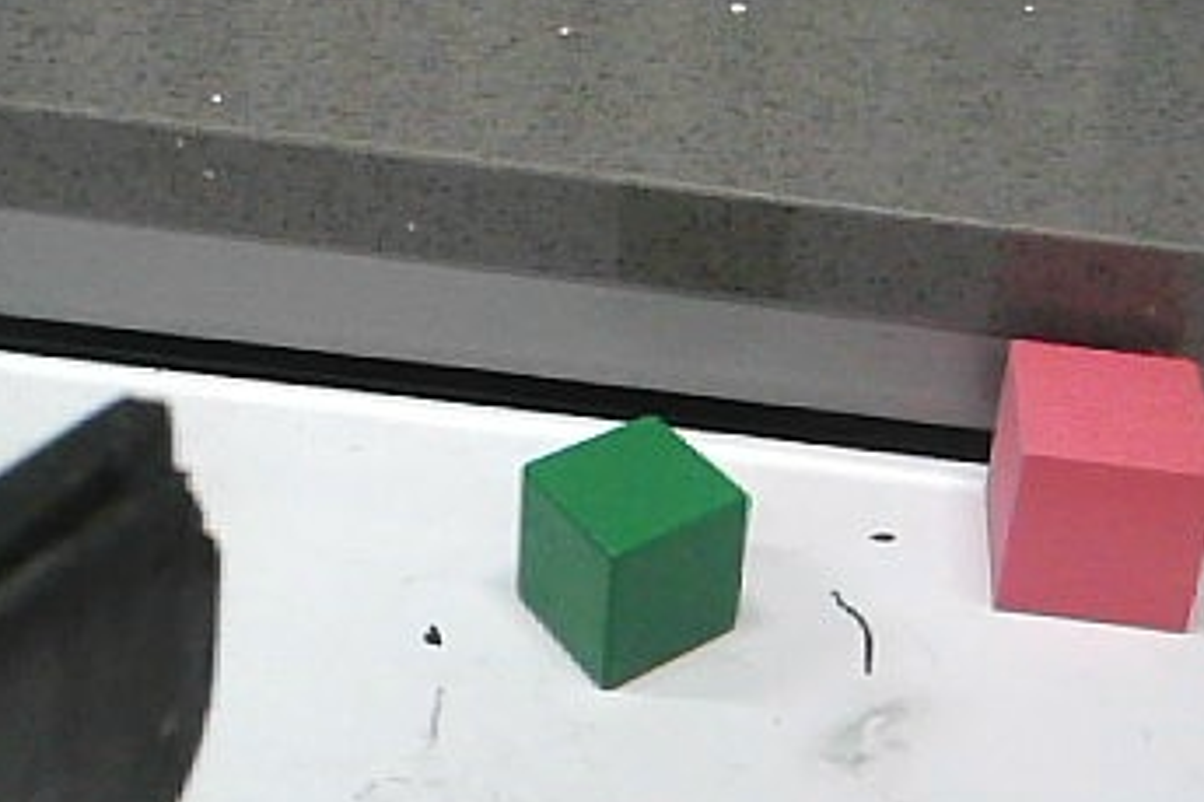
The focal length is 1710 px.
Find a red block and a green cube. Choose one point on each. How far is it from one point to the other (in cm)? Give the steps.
Red block: at (1107, 457), depth: about 50.4 cm
Green cube: at (635, 527), depth: about 47.4 cm
Gap across the image: about 13.7 cm
Depth gap = 50.4 - 47.4 = 3.0 cm
Straight-line distance = sqrt(gap across the image^2 + depth gap^2) = sqrt(13.7^2 + 3.0^2) = 14.0 cm
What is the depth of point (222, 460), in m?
0.561
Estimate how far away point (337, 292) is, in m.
0.588
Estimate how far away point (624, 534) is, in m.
0.472
